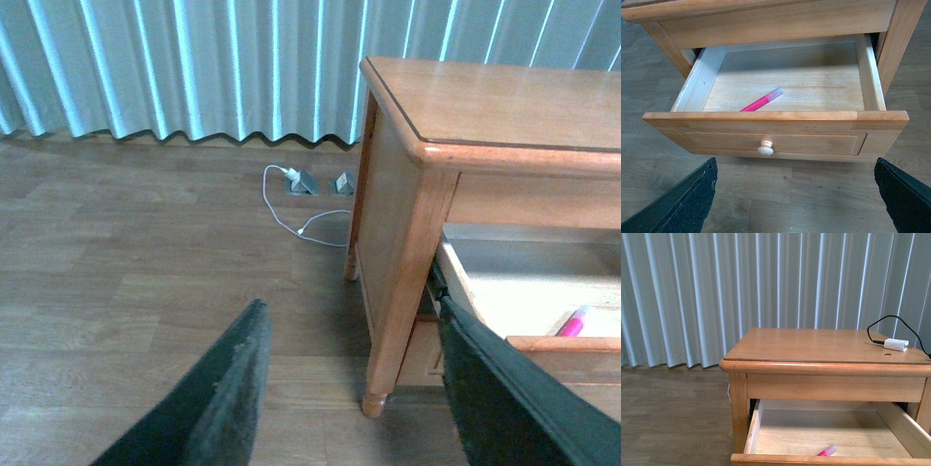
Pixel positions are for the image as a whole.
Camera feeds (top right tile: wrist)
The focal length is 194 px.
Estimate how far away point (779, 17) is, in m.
0.294
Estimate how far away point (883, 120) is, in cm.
21.9
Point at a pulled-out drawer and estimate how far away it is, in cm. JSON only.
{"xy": [776, 117], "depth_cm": 24.6}
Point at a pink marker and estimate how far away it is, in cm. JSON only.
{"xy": [761, 101], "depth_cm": 39.2}
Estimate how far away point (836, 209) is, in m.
0.536
